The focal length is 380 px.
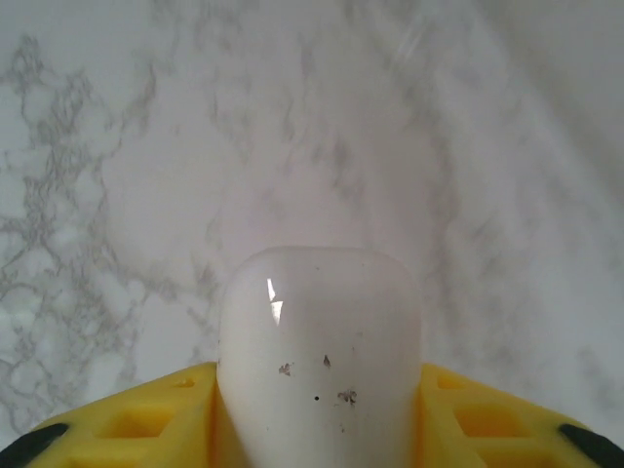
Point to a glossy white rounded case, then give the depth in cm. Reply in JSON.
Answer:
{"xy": [317, 332], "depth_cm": 7.3}

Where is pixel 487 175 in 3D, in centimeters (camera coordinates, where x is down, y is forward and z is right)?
(-6.4, 41.1, 18.9)

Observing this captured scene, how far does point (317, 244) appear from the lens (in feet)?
1.030

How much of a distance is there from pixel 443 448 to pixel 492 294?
318 millimetres

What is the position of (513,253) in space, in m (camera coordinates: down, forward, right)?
(0.019, 0.372, 0.196)

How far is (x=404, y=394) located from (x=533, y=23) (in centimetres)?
65.8

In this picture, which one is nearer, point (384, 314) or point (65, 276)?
point (384, 314)

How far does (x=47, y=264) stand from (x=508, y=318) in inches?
14.31

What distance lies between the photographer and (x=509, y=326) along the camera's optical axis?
333 mm

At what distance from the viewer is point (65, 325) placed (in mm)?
238

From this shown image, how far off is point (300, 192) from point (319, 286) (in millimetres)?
260

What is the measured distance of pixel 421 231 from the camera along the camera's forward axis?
0.351 m

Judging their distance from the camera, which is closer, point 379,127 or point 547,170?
point 379,127

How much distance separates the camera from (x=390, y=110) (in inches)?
16.18

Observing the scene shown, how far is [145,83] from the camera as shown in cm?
33.5

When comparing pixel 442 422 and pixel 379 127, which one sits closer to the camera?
pixel 442 422

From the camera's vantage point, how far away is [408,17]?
50.3 cm

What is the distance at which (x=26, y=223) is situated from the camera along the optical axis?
25.7 centimetres
